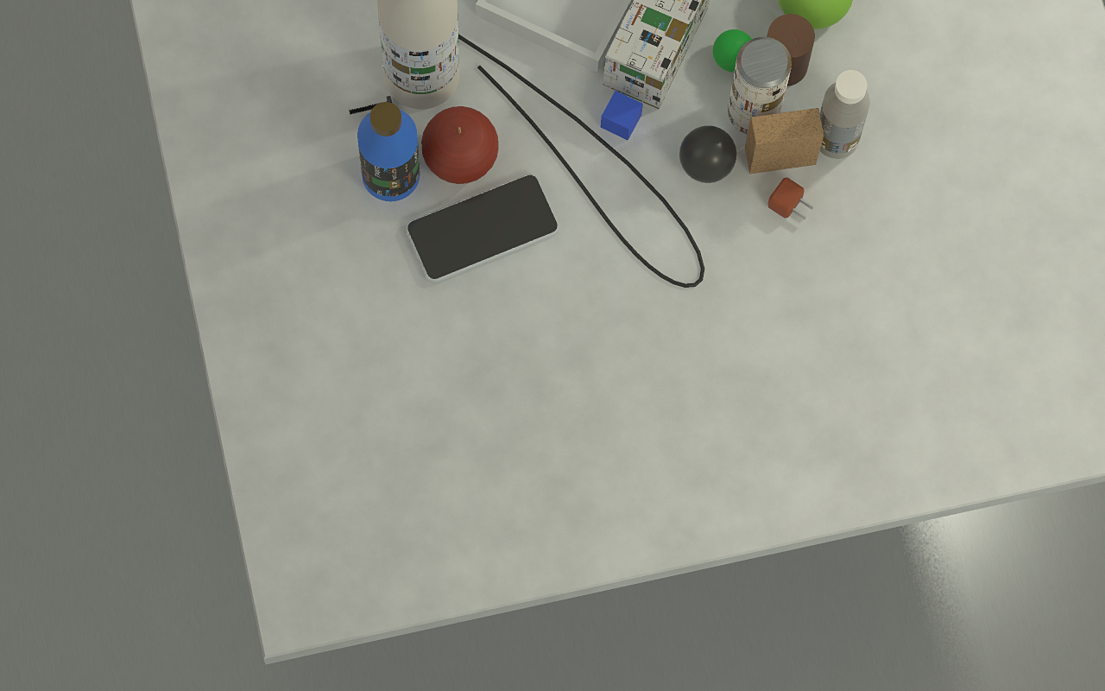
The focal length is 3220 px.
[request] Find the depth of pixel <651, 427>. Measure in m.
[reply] 3.12
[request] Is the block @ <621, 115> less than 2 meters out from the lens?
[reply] Nope.
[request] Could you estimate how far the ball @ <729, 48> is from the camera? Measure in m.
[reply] 3.20
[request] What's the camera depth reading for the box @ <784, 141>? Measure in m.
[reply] 3.13
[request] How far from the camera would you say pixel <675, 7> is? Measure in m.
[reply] 3.17
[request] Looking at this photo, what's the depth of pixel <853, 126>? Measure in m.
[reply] 3.13
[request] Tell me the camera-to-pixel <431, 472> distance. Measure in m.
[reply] 3.11
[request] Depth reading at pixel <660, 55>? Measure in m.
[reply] 3.16
